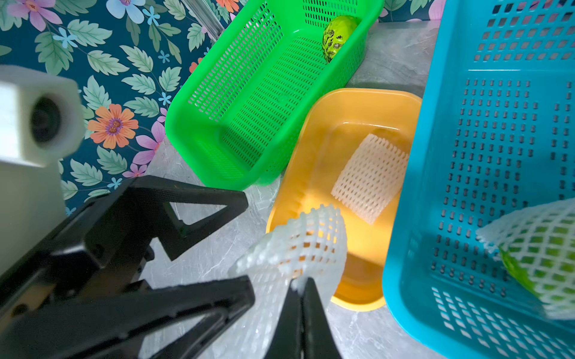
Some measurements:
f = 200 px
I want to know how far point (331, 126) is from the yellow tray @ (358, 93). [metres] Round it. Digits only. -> 0.07
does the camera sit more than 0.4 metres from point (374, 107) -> nope
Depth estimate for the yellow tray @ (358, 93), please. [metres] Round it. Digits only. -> 0.28
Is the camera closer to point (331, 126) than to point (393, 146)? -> nope
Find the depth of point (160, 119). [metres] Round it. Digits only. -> 0.58
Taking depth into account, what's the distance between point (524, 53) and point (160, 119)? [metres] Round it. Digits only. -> 0.75
